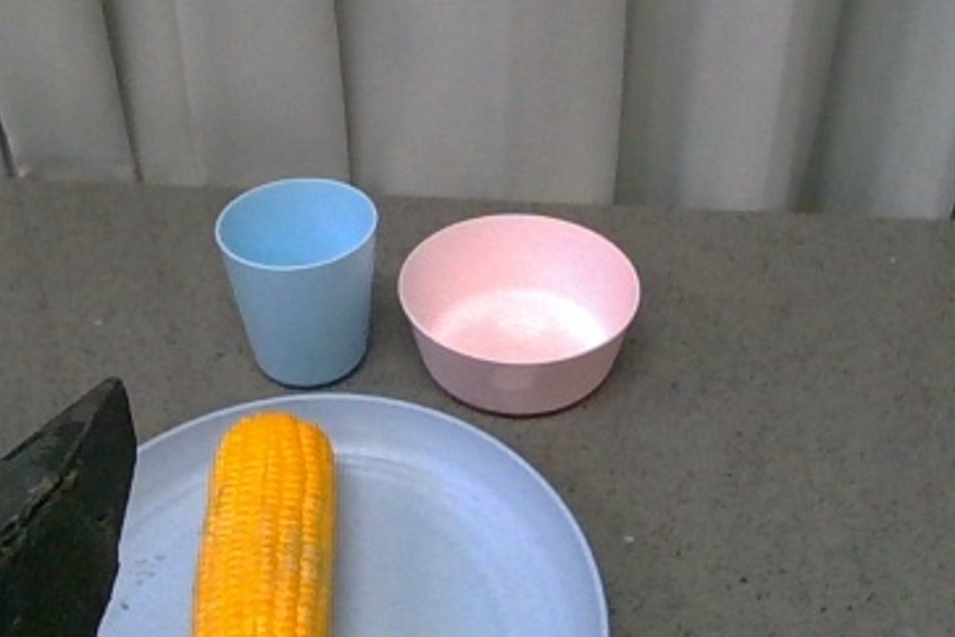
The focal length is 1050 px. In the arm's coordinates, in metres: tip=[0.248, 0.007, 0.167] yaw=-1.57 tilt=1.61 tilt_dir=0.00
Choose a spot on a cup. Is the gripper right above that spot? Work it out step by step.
Cup: pixel (295, 277)
Spot straight below the gripper: below the picture
Error right in the picture: about -0.087 m
Error up in the picture: about 0.321 m
Picture right, in the arm's axes = (cos(yaw), sin(yaw)) = (cos(-1.57), sin(-1.57)) = (0.001, -1.000)
Picture up, in the arm's axes = (-sin(yaw), cos(yaw)) = (1.000, 0.001)
Move = error right * picture right + error up * picture up = -0.087 * (0.001, -1.000) + 0.321 * (1.000, 0.001) = (0.321, 0.087) m
New position = tip + move = (0.248, 0.007) + (0.321, 0.087) = (0.569, 0.094) m
Length of the move = sqrt(0.321^2 + 0.087^2) = 0.333 m
Lined up (within 0.02 m)? 0.333 >= 0.02, so no
